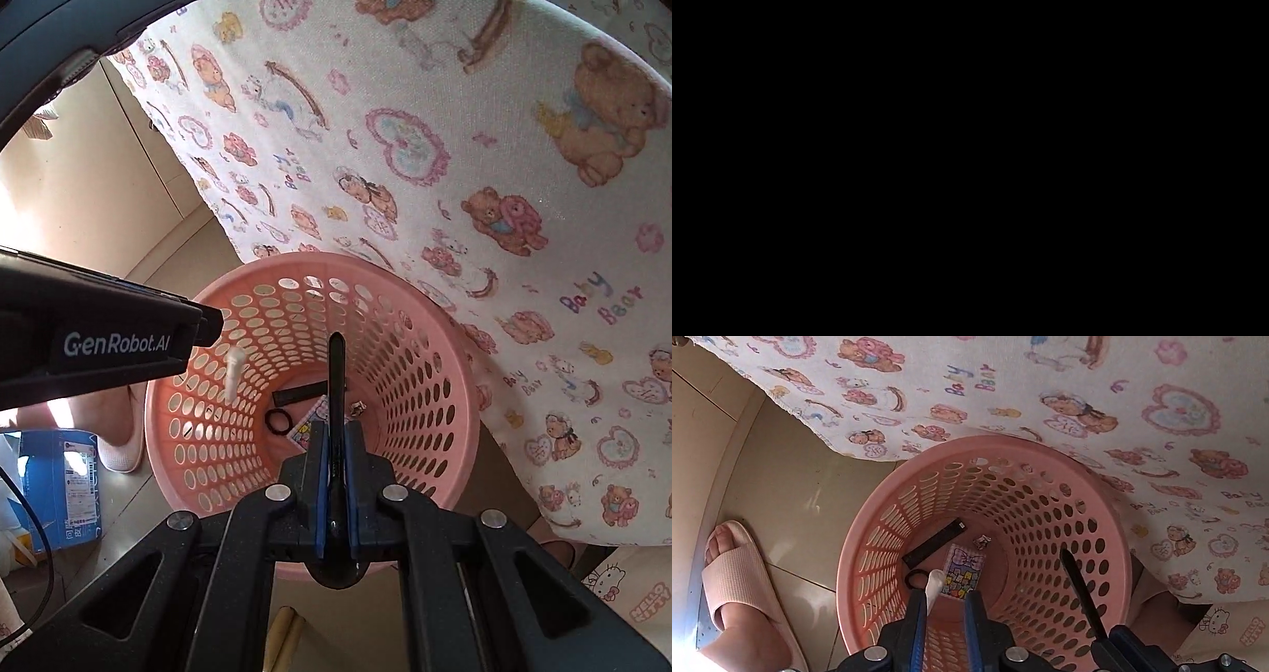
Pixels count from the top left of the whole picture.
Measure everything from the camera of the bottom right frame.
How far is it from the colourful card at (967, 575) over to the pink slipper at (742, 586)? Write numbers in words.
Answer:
Thirty-one centimetres.
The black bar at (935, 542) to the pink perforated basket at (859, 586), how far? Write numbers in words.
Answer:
Twenty-one centimetres.
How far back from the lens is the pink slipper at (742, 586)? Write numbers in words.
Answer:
Thirty-one centimetres.
